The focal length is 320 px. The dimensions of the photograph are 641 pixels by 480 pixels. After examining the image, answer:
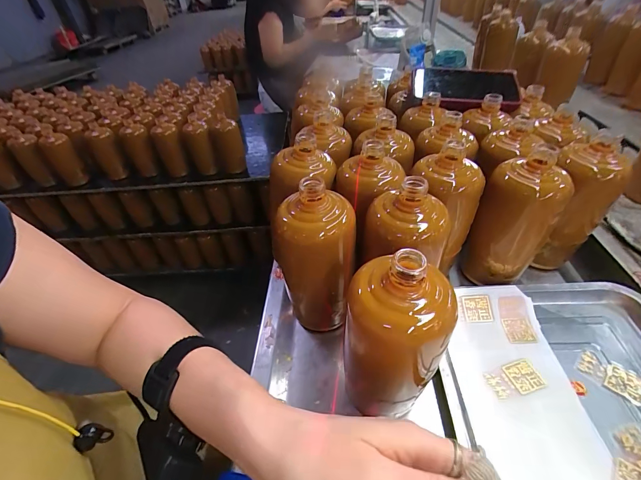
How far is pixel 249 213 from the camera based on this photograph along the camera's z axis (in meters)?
1.165

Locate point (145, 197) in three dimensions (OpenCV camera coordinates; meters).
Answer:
(-0.622, -0.152, 1.147)

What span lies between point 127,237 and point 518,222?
1.302m

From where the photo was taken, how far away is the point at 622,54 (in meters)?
0.880

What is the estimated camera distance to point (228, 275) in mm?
1343

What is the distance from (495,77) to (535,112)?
0.112 m

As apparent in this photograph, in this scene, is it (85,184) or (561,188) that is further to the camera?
(85,184)

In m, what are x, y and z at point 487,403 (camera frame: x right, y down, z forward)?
(0.172, 0.168, 0.330)

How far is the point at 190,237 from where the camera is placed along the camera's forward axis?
4.070 ft

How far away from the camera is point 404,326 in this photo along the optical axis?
22.3 cm

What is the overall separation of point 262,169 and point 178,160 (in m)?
0.275

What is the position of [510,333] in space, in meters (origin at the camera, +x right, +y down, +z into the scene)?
(0.227, 0.112, 0.385)

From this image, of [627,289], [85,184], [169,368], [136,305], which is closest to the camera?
[169,368]

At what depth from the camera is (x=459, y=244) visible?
409 mm

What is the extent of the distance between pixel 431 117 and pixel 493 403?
0.410 meters

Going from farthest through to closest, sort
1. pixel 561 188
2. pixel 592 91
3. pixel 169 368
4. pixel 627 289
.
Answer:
pixel 592 91, pixel 627 289, pixel 561 188, pixel 169 368

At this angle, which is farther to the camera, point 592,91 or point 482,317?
point 592,91

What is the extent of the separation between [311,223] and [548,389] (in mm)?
303

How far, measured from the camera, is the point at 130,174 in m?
1.124

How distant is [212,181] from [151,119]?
0.305 metres

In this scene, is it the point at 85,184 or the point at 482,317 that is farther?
the point at 85,184

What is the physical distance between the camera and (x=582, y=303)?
0.400m

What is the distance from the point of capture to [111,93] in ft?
4.388
